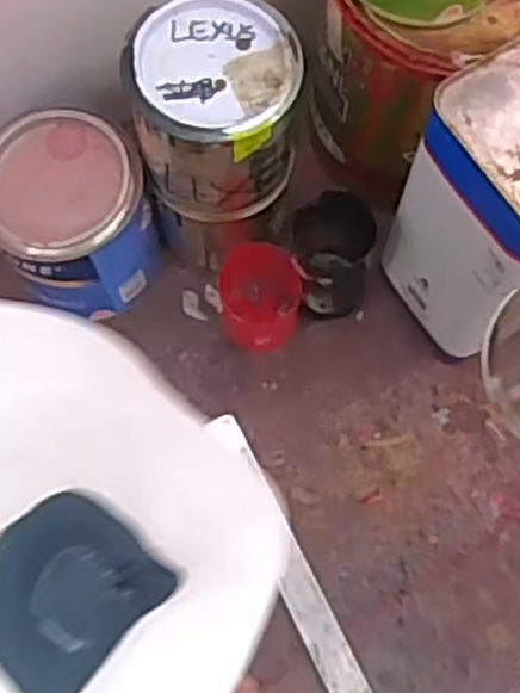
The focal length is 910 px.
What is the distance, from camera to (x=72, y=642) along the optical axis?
257 millimetres

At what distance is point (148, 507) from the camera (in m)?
0.244

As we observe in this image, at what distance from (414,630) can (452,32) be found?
15.57 inches

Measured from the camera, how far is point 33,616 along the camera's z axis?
25.8cm

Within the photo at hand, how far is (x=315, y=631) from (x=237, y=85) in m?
0.364

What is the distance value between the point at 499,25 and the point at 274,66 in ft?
0.470

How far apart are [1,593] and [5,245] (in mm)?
361

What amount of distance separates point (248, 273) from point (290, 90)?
0.186 metres

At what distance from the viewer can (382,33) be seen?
530mm

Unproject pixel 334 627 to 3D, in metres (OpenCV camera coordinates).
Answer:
(0.051, 0.189, 0.633)

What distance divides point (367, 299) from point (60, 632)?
18.54 inches

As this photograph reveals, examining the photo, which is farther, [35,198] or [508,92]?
[35,198]

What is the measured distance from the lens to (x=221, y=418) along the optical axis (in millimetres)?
665

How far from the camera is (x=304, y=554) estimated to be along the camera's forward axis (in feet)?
2.120

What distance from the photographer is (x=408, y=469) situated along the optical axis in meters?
0.665

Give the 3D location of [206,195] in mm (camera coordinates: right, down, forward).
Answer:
(-33, -95, 566)

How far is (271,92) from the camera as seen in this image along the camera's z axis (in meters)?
0.506

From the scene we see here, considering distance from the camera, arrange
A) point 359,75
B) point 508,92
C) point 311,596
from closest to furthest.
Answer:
point 508,92 < point 359,75 < point 311,596

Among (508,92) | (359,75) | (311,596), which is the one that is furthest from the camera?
(311,596)

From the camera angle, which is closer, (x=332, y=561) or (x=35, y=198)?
(x=35, y=198)

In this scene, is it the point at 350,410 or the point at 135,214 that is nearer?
the point at 135,214

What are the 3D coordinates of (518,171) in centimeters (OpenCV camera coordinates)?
(13.3, -9.0, 45.8)

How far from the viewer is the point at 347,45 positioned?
1.856 ft
